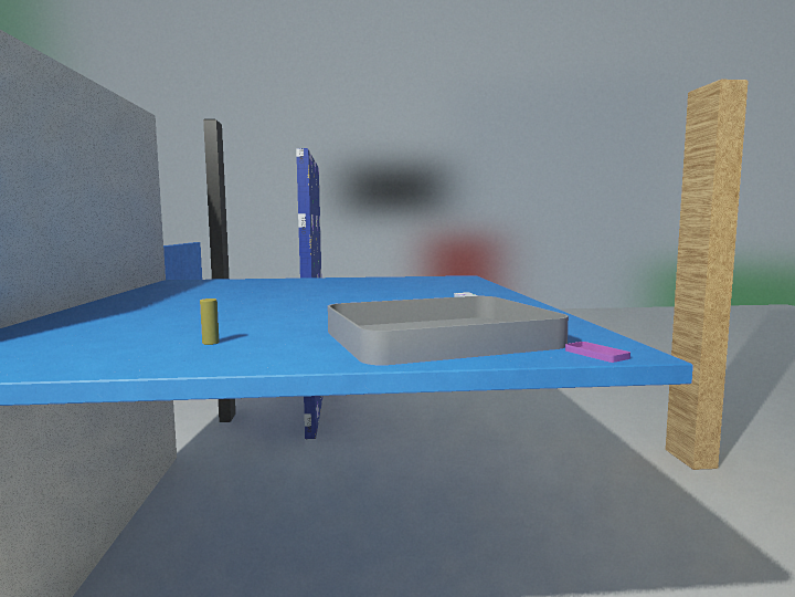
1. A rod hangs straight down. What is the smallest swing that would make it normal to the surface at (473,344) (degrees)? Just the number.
90
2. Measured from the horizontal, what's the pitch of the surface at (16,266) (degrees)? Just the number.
90
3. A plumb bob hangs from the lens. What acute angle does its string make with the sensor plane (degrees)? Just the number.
8
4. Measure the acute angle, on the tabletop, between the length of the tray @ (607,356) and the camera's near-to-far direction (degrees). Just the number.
30
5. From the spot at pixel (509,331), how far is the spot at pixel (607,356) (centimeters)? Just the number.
14
